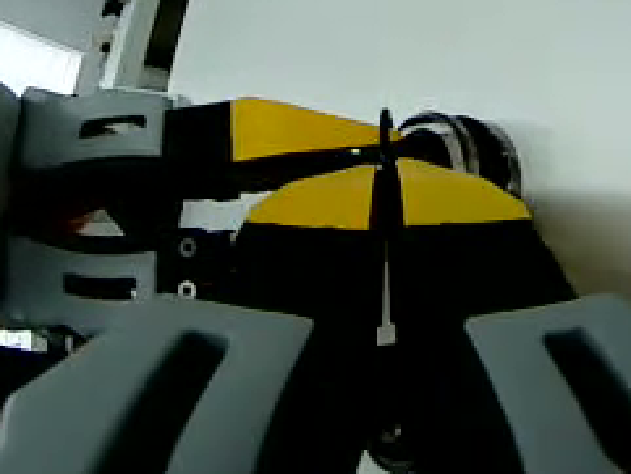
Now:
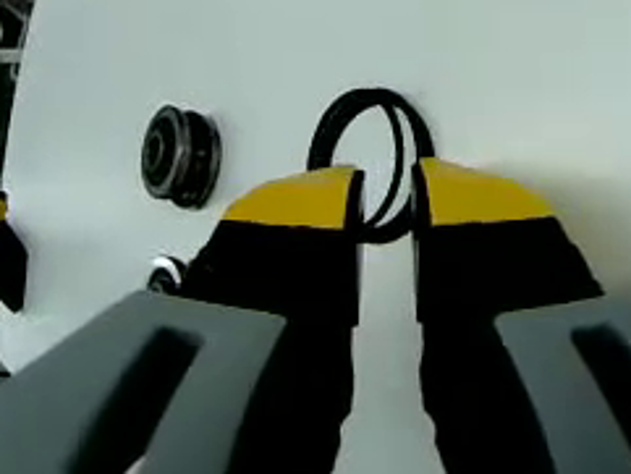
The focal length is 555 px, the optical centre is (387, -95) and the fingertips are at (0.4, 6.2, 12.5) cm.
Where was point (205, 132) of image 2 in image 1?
[493, 143]
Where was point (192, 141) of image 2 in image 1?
[479, 154]
